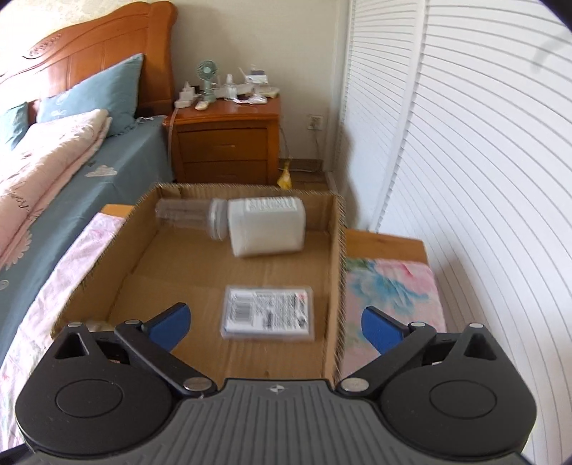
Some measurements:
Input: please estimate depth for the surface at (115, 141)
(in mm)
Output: 859 mm, roughly.
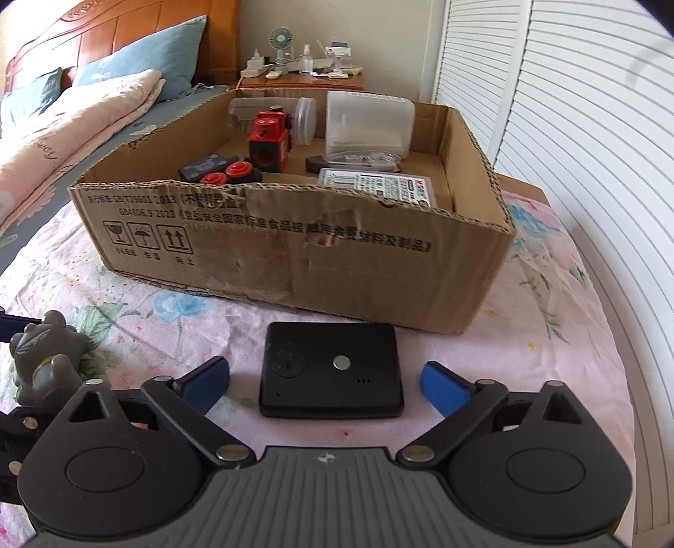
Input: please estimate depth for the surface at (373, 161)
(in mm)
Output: 257 mm, roughly.
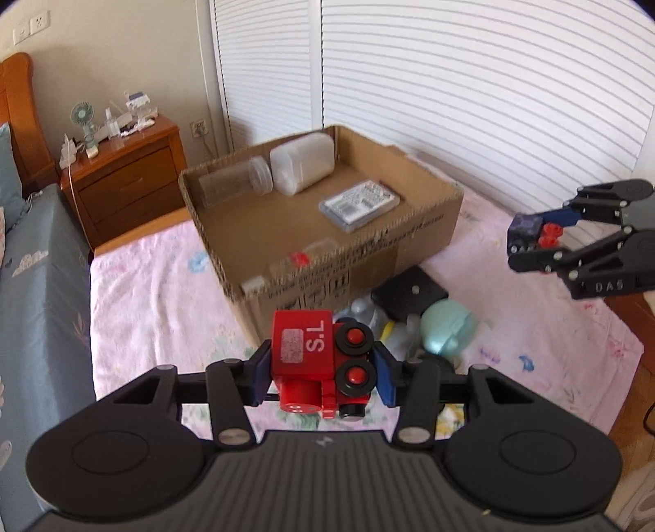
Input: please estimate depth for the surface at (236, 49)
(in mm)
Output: 944 mm, roughly.
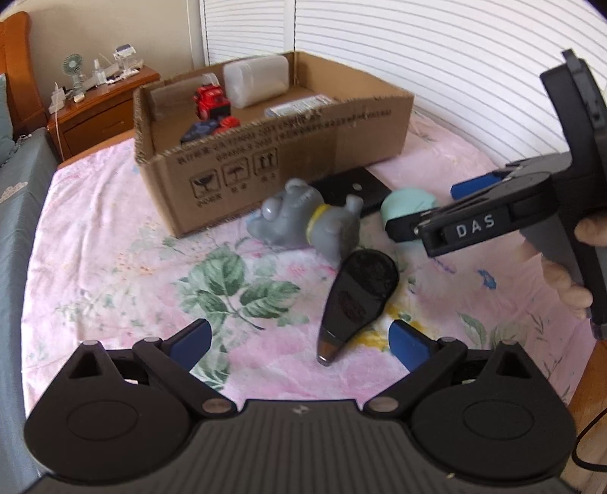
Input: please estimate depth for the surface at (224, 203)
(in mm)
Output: 210 mm, roughly.
